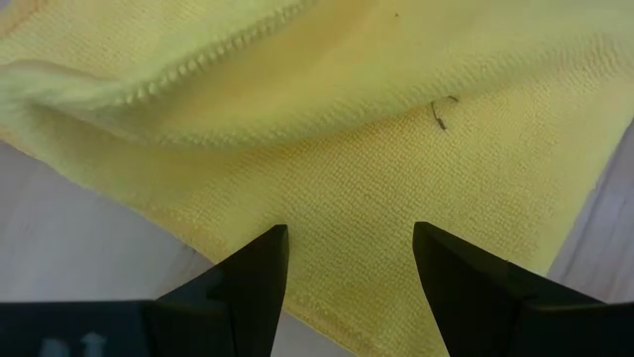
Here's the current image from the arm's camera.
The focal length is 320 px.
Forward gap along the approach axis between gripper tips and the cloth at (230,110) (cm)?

roughly 1.7 cm

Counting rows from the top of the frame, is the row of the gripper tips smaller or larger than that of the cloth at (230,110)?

larger

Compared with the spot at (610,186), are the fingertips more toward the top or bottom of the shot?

bottom

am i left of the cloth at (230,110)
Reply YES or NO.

NO

